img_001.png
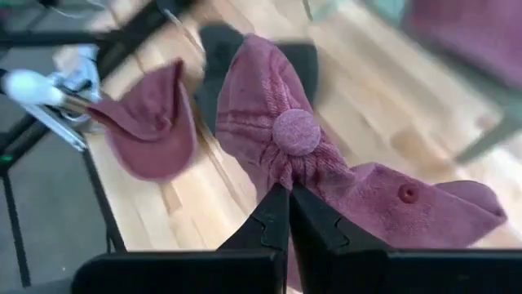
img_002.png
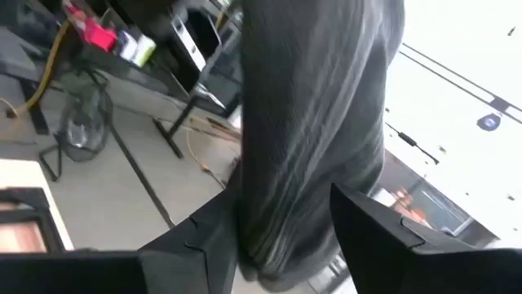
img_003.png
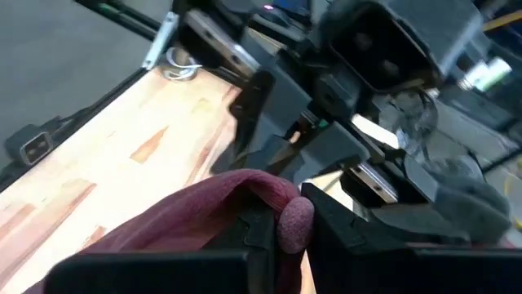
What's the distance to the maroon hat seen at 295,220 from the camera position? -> around 78 mm
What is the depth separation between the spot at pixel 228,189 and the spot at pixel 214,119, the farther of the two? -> around 552 mm
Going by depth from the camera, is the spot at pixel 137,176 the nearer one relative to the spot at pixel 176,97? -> yep
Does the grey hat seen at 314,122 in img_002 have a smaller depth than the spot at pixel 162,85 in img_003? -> yep
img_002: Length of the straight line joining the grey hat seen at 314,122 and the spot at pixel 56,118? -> around 2715 mm
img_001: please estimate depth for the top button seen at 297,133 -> around 111 mm
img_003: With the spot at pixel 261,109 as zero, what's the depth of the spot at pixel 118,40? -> around 541 mm
